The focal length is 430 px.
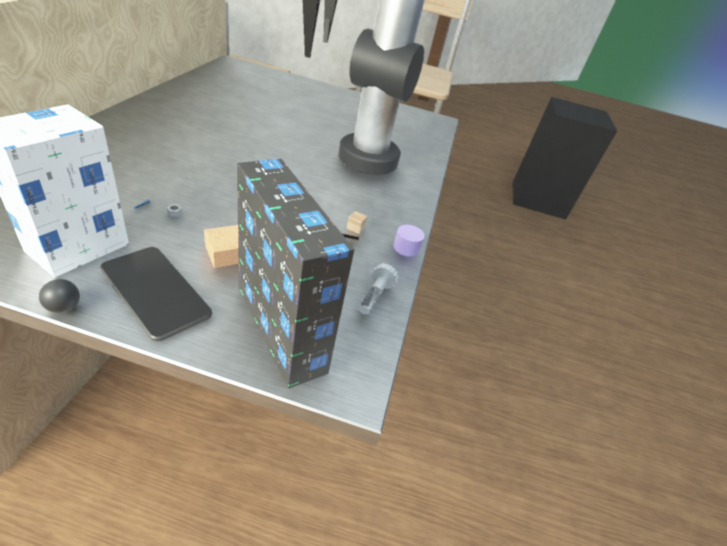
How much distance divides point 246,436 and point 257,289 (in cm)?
72.5

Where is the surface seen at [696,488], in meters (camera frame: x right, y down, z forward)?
(0.931, 0.601, 1.213)

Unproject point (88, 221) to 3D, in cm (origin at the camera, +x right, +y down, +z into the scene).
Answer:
(-34.9, -6.5, 55.1)

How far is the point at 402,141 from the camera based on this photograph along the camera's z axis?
1057 millimetres

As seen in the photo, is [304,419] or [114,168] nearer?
[304,419]

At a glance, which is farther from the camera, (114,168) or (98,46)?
(98,46)

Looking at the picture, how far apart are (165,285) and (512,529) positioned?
98.1 centimetres

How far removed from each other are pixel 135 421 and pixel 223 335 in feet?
2.392

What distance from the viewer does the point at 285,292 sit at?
425 mm

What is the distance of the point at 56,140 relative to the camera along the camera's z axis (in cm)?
47.3

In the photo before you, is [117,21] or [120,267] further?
[117,21]

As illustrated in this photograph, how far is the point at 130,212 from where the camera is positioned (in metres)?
0.674

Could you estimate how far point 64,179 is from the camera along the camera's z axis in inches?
19.70

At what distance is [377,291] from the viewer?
1.979ft

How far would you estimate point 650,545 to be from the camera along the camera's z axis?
3.515ft

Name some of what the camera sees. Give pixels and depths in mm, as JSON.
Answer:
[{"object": "cylinder", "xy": [408, 240], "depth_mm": 697}, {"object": "bolt", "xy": [382, 280], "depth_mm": 619}, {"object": "box", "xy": [60, 187], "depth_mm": 502}]

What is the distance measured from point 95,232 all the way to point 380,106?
0.537 m

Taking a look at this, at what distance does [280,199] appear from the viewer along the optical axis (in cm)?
43.0
